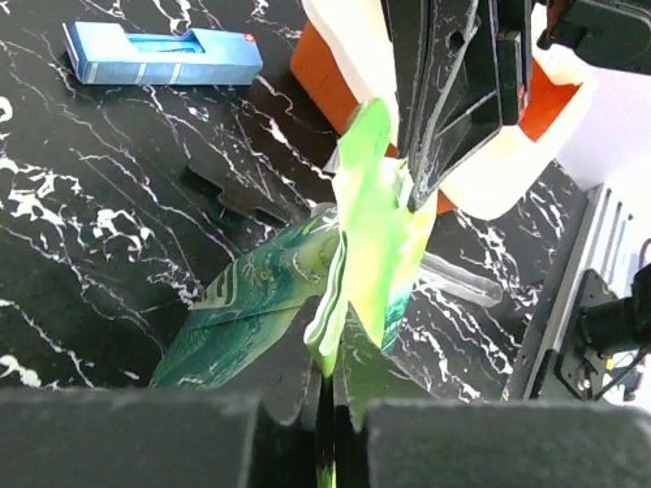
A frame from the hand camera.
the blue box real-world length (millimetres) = 165
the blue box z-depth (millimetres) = 396
